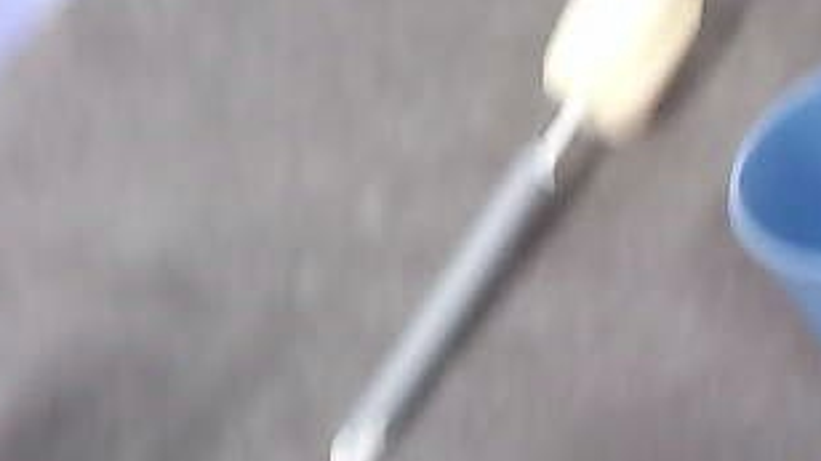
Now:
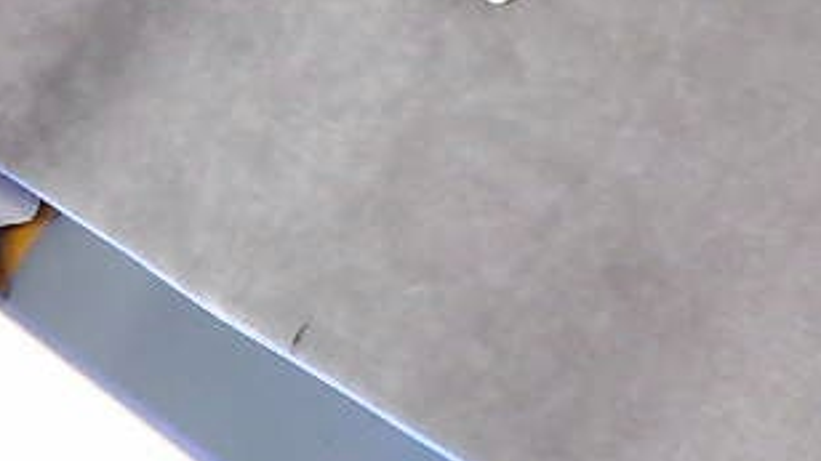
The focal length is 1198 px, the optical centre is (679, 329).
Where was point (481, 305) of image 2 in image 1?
out of view
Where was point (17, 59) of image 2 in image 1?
out of view
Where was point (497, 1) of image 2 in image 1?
out of view
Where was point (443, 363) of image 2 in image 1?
out of view
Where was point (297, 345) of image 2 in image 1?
out of view
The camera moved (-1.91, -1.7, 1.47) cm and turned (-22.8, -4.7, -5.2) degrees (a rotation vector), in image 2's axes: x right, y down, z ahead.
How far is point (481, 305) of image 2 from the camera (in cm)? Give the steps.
Same point in image 1: out of view, so can't triangulate
Estimated depth ~ 41.4 cm
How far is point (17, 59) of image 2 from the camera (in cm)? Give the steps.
Same point in image 1: out of view, so can't triangulate
Estimated depth ~ 55.8 cm
